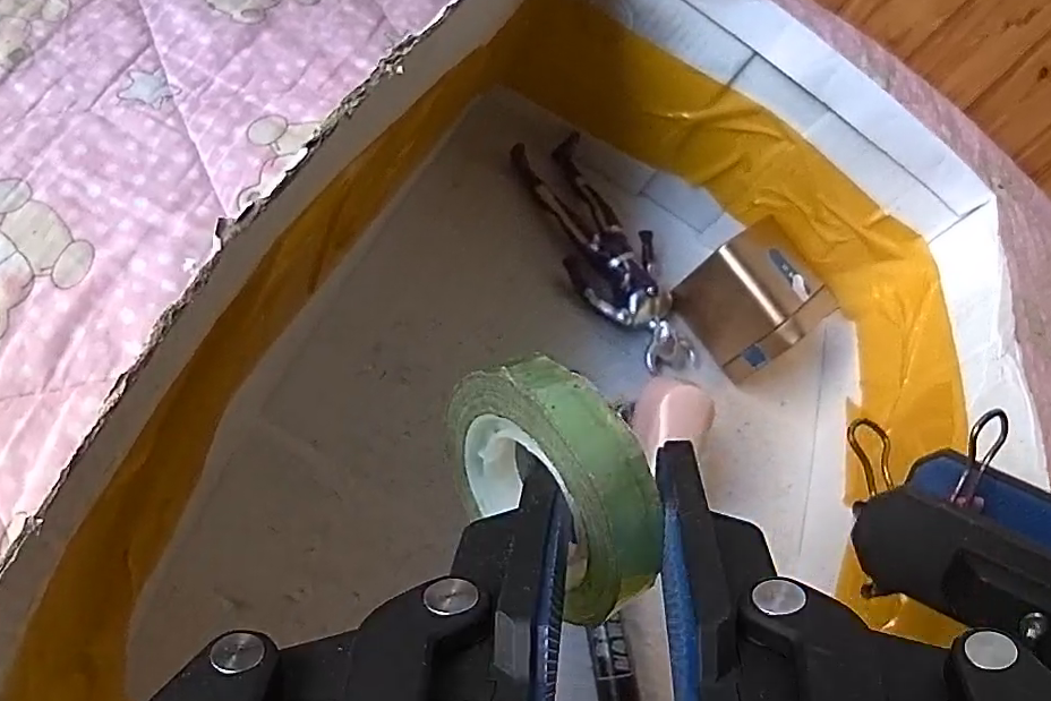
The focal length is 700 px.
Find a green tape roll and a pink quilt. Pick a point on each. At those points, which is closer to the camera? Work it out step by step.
Green tape roll: at (543, 407), depth ~ 10.6 cm
Pink quilt: at (77, 33), depth ~ 22.9 cm
Depths: 10.6 < 22.9
Closer: green tape roll
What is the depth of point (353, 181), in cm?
16.6
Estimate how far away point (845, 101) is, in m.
0.274
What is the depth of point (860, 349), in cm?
33.0
